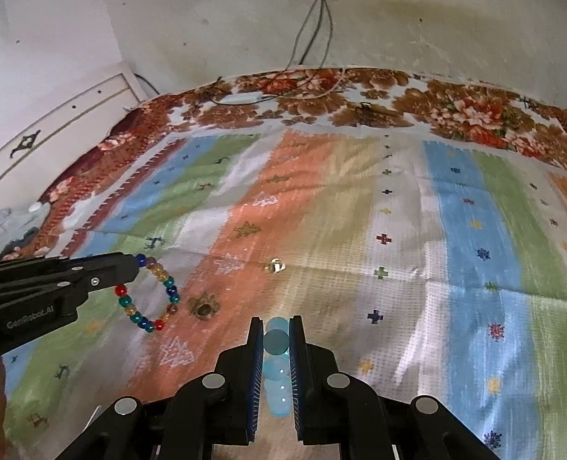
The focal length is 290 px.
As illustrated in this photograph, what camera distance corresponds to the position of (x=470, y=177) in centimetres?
44.4

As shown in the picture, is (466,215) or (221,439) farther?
(466,215)

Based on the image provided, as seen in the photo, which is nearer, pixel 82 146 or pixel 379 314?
pixel 379 314

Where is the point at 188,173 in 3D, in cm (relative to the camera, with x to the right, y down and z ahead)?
(-20.0, -12.4, 57.5)

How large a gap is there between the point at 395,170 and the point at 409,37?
612 millimetres

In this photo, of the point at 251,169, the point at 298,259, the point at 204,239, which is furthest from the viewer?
the point at 251,169

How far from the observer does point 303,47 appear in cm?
84.1

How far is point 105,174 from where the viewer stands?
67.5 cm

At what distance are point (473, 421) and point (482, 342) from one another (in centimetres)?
8.4

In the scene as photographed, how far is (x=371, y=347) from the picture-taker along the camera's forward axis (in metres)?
0.244

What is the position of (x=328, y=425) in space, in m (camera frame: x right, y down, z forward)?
(0.012, 0.049, 0.059)

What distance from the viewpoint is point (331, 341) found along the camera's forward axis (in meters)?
0.259

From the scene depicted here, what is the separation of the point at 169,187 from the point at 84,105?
757mm

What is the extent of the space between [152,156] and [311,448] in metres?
0.751

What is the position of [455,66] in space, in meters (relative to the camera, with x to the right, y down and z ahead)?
(0.564, -0.562, 0.701)

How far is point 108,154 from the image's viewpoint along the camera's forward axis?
77.5 cm

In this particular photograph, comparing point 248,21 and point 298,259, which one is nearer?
point 298,259

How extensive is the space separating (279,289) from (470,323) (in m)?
0.217

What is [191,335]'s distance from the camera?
11.09 inches

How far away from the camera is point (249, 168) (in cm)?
54.1

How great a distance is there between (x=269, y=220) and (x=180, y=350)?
0.220 m

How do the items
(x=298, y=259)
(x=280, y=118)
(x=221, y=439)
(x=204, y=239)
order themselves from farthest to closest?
(x=280, y=118) > (x=204, y=239) > (x=298, y=259) > (x=221, y=439)

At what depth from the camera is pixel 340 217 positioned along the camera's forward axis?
396 mm
